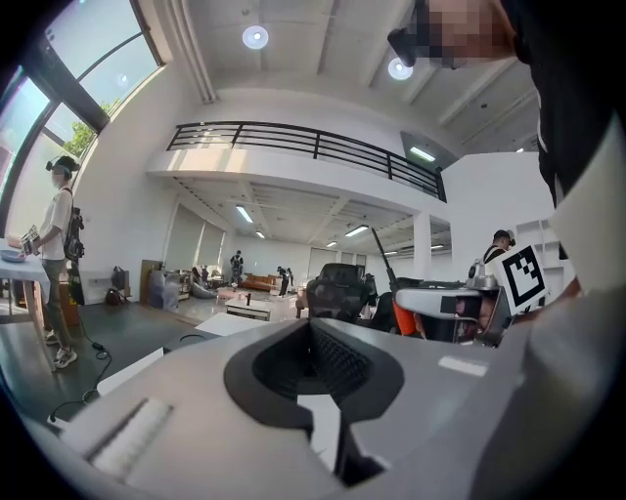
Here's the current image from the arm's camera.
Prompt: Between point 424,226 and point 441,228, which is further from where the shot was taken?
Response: point 441,228

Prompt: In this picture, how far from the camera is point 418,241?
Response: 2.48 meters

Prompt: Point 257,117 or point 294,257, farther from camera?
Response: point 294,257

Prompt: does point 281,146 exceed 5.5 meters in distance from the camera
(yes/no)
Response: no

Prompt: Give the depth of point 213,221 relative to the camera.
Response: 4.63 meters

